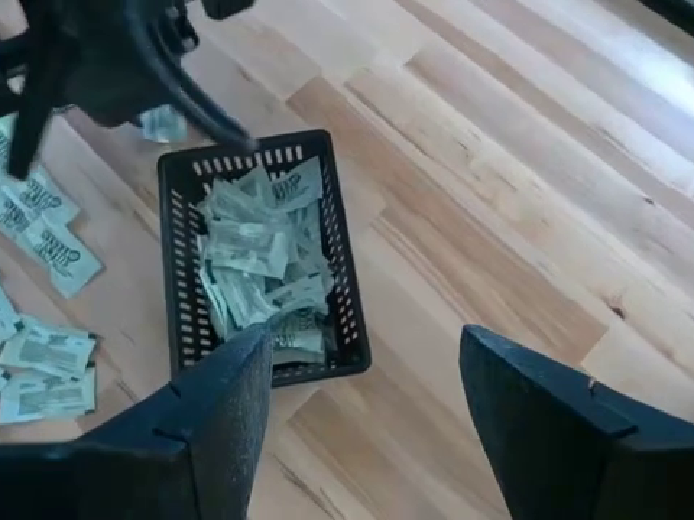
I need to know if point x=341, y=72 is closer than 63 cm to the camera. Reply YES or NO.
YES
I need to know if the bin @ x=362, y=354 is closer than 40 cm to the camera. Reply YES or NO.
YES
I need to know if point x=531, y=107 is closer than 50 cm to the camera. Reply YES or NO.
YES
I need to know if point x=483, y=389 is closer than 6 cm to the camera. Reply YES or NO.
NO
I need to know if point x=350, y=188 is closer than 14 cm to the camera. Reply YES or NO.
NO
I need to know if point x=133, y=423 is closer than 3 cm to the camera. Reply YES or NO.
NO
